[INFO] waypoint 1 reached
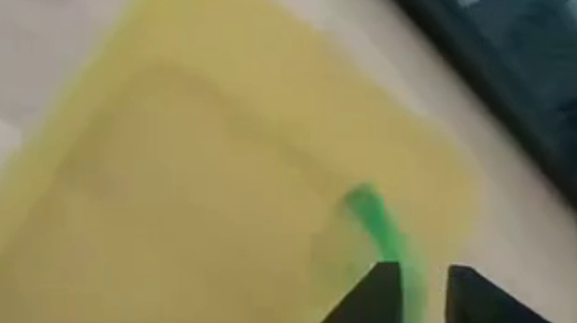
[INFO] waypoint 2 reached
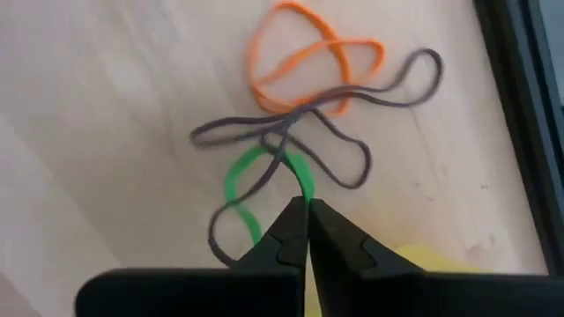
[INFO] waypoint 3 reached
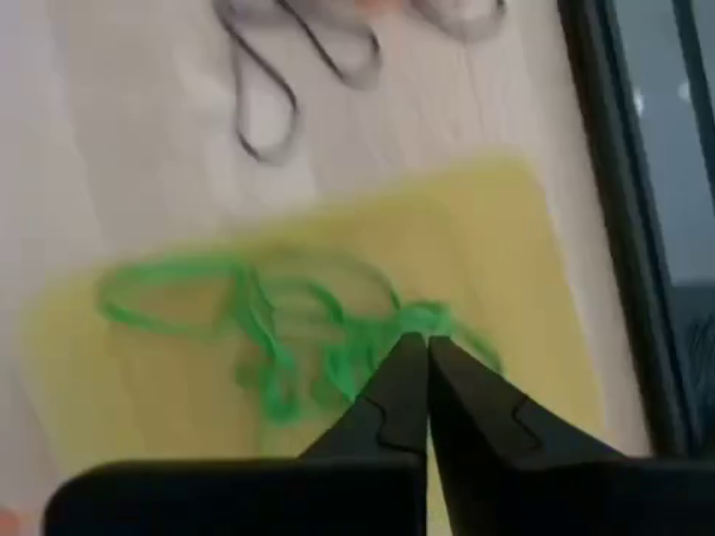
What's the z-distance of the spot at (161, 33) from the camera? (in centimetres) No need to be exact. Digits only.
22
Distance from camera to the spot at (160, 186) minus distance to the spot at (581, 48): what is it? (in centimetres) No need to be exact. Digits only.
-5
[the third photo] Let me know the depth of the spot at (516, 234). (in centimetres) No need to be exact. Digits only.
26
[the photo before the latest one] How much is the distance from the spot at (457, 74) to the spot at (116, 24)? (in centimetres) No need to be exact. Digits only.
19
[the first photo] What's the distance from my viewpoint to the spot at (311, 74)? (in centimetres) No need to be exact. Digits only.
27
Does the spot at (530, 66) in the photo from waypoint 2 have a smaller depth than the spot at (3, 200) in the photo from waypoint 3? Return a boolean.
True
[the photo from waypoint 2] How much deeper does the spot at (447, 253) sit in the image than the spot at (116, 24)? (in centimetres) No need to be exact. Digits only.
7
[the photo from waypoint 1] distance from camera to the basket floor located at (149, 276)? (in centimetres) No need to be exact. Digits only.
22
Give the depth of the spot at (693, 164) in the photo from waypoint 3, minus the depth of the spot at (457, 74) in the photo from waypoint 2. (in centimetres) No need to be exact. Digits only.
116
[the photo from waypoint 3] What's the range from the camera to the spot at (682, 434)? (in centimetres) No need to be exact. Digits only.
26
